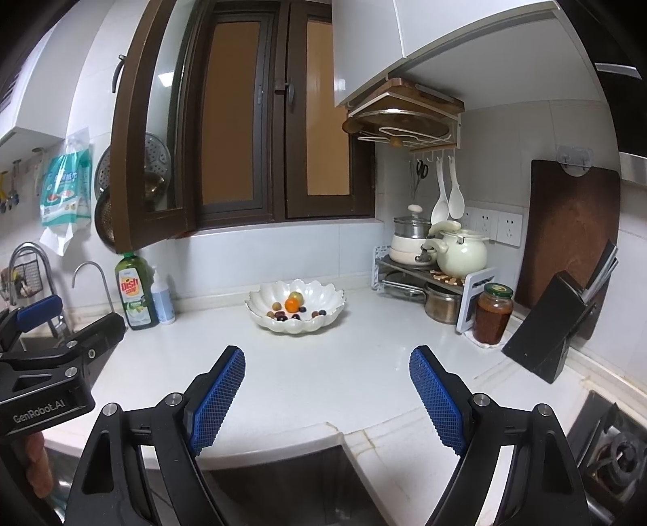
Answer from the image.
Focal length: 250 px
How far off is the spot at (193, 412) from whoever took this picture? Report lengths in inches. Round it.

roughly 3 inches

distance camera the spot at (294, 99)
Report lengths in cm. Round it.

roughly 72 centimeters

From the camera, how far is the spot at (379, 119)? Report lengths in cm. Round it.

roughly 55 centimeters

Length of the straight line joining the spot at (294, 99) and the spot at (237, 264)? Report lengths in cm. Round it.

roughly 62 centimeters

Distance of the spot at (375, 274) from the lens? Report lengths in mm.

roughly 883 millimeters

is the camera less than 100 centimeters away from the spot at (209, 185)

yes

